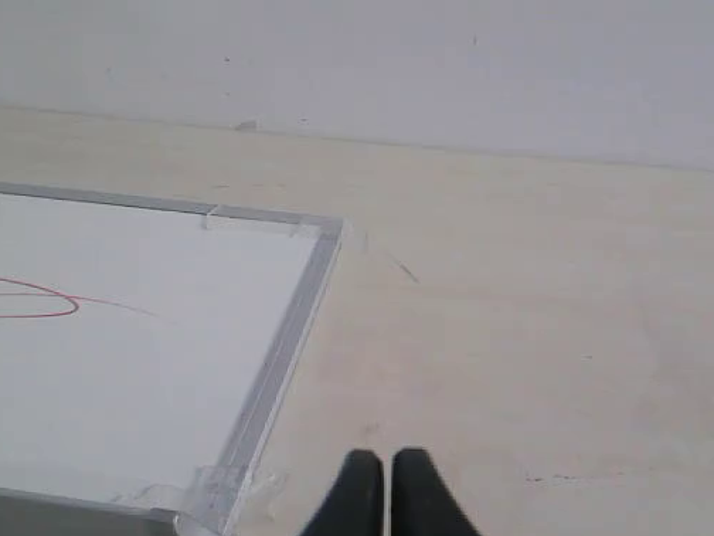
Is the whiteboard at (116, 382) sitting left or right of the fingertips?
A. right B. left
B
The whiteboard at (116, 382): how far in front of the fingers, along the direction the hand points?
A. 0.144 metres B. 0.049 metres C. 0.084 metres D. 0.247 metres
D
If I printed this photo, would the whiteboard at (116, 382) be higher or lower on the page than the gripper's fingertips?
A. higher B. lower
A
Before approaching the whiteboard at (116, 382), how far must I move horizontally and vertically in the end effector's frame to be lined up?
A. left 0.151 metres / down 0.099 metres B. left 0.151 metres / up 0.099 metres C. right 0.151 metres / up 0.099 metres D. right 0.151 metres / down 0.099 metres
A
